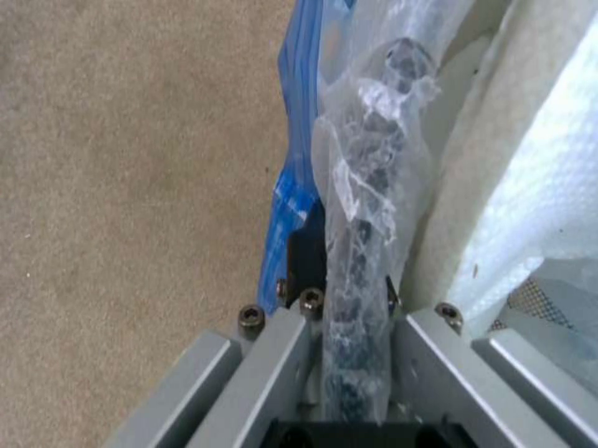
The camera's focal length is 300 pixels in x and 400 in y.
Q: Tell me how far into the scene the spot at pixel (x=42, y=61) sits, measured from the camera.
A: 0.403m
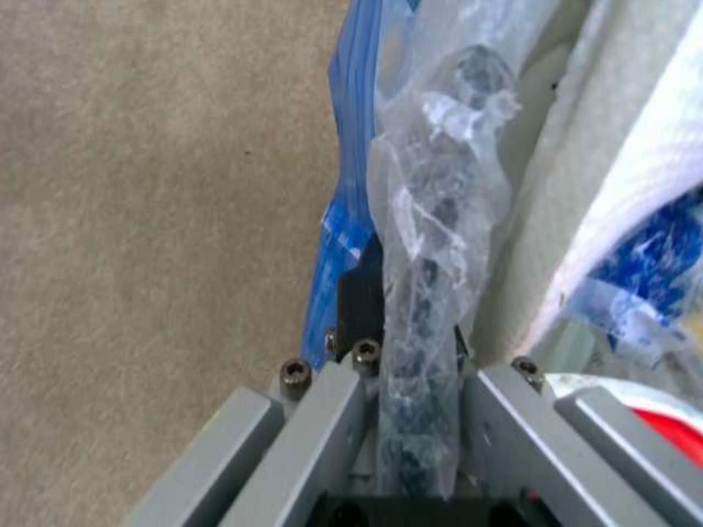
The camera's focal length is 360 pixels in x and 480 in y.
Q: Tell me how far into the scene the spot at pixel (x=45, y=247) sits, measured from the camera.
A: 0.364m
